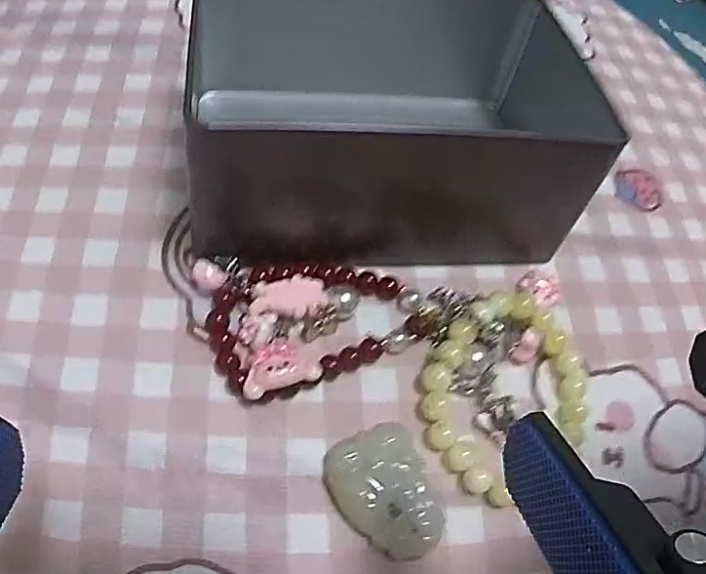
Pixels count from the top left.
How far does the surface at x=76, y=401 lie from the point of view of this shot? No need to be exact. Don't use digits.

eighteen centimetres

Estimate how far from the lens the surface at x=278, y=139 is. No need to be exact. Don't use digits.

sixteen centimetres

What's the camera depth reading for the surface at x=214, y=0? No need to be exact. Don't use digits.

twenty-one centimetres

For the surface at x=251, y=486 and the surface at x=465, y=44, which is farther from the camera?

the surface at x=465, y=44

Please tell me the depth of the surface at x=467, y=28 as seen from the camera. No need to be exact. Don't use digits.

twenty-four centimetres

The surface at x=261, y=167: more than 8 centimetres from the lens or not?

yep

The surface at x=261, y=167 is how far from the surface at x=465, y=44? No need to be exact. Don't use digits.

thirteen centimetres

